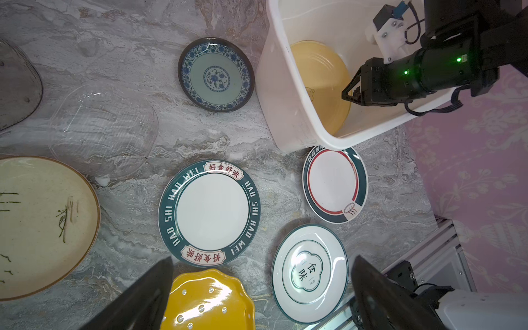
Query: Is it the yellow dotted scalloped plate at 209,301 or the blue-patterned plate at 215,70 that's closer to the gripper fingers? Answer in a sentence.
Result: Between the blue-patterned plate at 215,70 and the yellow dotted scalloped plate at 209,301, the end-of-arm tool is nearest to the yellow dotted scalloped plate.
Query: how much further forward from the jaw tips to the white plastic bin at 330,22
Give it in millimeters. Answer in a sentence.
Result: Counting only the direction the gripper points, the white plastic bin is ahead of the jaw tips by 376 millimeters.
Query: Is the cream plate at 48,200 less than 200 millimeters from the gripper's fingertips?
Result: no
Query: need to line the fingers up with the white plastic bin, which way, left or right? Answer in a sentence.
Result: Measured against the claw, the white plastic bin lies right.
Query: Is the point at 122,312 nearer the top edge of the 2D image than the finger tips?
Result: No.
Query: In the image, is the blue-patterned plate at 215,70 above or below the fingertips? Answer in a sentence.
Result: The blue-patterned plate at 215,70 appears above the fingertips in the image.
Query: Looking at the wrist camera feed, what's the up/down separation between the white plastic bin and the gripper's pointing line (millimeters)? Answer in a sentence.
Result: The up/down move of the end effector in its own frame that lines it up with the white plastic bin is 154 millimeters up.
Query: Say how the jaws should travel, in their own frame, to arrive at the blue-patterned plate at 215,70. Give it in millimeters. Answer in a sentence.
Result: The TCP reaches the blue-patterned plate at 215,70 after a tool-frame translation of 92 millimeters left, 74 millimeters up and 369 millimeters forward.
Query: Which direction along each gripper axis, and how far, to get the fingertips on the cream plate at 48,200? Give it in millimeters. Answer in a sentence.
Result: The fingertips will meet the cream plate at 48,200 after a gripper-frame move of 322 millimeters left, 87 millimeters down and 170 millimeters forward.
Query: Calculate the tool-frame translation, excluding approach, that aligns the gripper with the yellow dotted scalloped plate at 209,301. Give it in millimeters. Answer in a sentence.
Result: In gripper coordinates, pointing the fingers straight at the yellow dotted scalloped plate at 209,301 calls for a shift of 90 millimeters left and 269 millimeters down.
